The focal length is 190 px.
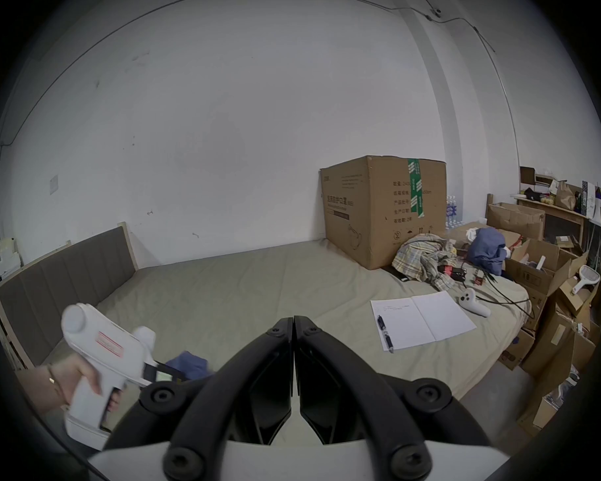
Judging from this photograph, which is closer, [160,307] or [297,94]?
[160,307]

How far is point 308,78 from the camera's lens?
1.015 meters

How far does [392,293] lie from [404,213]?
1.249ft

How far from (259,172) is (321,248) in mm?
639

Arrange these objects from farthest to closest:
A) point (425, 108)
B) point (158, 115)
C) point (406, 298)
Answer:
point (425, 108) → point (158, 115) → point (406, 298)

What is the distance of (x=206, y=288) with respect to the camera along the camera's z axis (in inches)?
30.19

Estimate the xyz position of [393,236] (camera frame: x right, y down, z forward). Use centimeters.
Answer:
(42.1, -1.5, 78.6)

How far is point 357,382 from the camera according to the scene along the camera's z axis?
1.95 inches

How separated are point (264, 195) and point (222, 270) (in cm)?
56.2

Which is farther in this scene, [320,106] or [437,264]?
[320,106]

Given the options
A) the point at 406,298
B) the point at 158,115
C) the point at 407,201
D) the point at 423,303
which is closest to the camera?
the point at 423,303

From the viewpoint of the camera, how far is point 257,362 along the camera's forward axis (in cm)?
6.2

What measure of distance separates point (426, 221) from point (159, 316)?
127.1 cm

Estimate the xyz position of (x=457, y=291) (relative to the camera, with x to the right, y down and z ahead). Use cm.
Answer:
(57.4, 19.0, 51.4)

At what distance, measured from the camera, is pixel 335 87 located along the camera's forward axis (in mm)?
1068

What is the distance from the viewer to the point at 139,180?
38.41 inches

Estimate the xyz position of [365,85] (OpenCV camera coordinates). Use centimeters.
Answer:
(52.9, -123.7, 109.7)

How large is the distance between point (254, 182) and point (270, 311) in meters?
0.874

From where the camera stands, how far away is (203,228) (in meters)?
1.177

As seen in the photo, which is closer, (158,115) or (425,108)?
(158,115)

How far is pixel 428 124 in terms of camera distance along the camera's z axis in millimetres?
1292

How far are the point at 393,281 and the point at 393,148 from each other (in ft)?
3.848

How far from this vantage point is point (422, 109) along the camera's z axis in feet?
4.054
